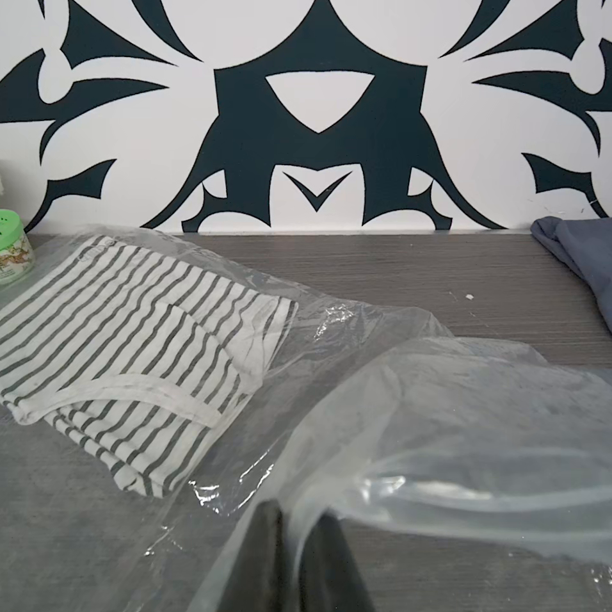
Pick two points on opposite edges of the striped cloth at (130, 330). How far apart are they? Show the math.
Physical span ≈ 20.6 cm
Opposite edges: (64, 433), (176, 259)
Span in the image = √((176 − 64)² + (433 − 259)²) = 207 px
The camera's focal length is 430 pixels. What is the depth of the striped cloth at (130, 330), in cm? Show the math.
Distance = focal length × physical span ÷ span in the image = 430 × 20.6 ÷ 207 = 42.8 cm
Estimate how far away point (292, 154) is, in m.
0.511
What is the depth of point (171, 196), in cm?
54.1
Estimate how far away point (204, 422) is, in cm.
34.8
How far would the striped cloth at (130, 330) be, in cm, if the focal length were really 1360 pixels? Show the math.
Distance = focal length × physical span ÷ span in the image = 1360 × 20.6 ÷ 207 = 135.3 cm
